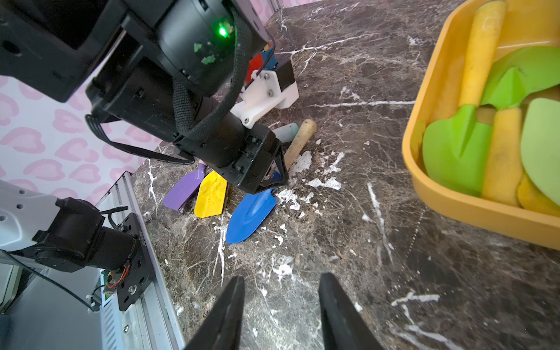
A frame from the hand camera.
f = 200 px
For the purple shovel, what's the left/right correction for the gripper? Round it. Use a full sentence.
The TCP must translate sideways to align with the purple shovel, by 18 cm left.
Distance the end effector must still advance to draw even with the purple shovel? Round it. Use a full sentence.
The fingertips would draw even with the purple shovel after a forward move of 28 cm.
